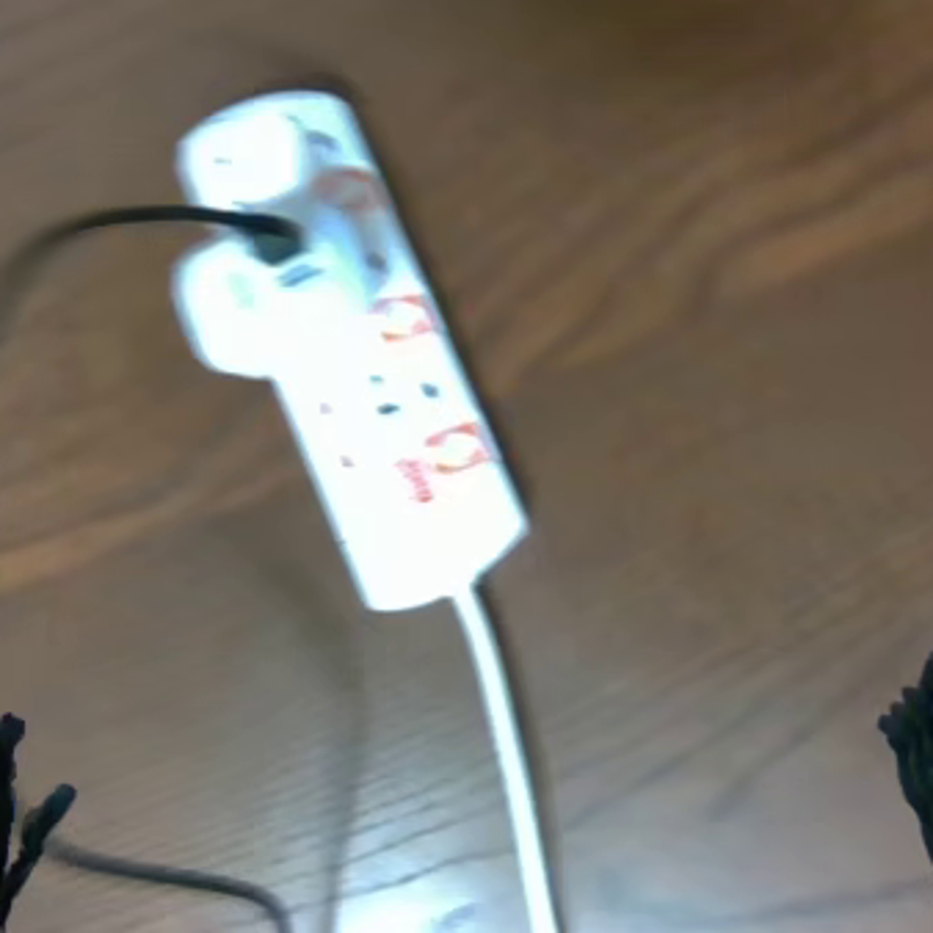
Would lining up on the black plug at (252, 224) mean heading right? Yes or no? No
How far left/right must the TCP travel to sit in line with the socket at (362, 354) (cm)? Left: 2.4 cm
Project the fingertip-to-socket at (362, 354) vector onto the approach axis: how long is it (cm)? 25.2 cm
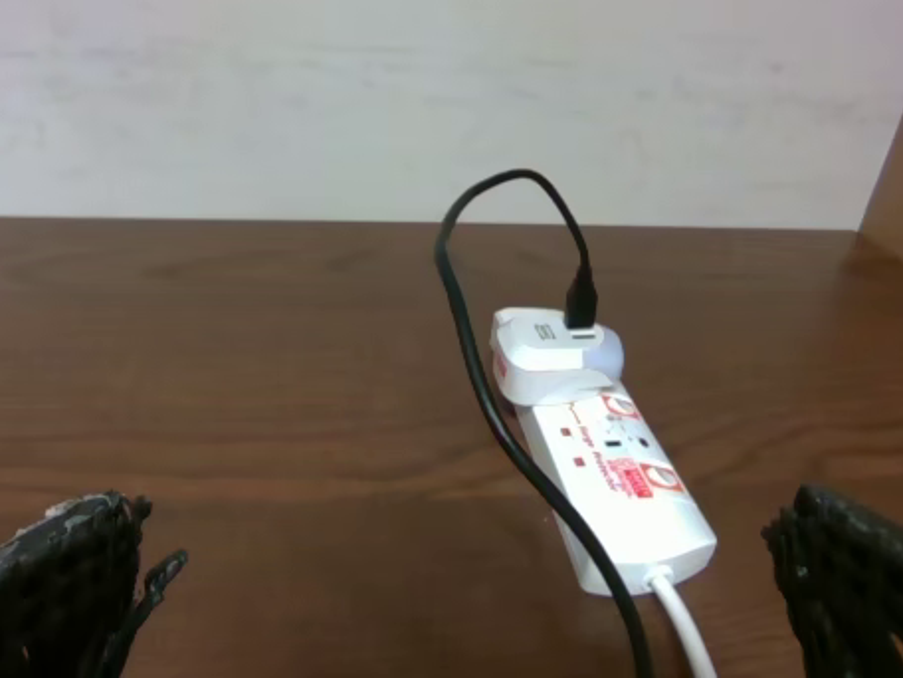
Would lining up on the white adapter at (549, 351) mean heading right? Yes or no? Yes
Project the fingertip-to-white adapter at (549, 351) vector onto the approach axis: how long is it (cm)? 24.0 cm
